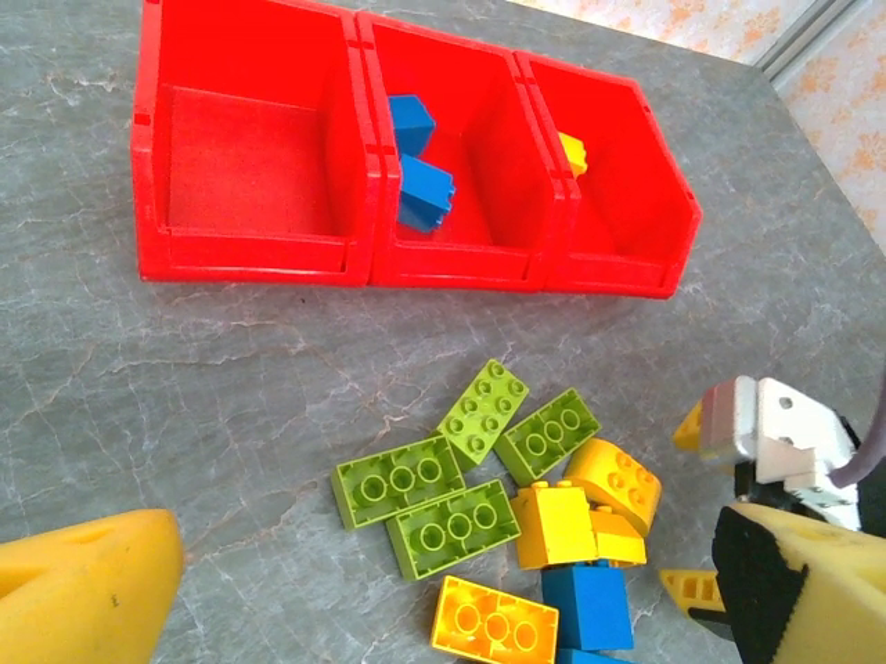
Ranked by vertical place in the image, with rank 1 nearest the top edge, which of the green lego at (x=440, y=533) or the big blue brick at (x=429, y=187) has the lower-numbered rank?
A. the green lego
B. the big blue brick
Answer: B. the big blue brick
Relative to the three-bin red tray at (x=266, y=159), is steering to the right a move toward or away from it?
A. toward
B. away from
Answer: B. away from
